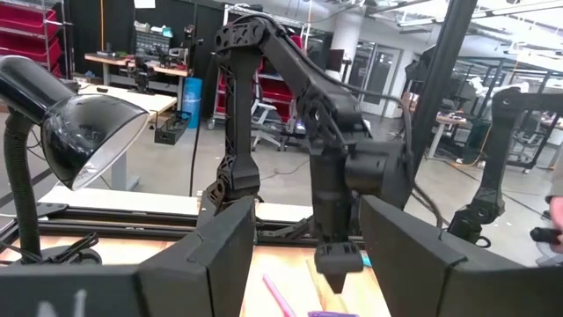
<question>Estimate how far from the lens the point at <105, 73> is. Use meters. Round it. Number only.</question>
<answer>3.8</answer>
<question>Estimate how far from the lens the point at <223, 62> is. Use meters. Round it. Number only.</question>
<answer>0.5</answer>
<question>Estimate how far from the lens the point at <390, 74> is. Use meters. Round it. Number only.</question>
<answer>5.1</answer>
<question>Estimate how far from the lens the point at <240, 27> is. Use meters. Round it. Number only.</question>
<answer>0.5</answer>
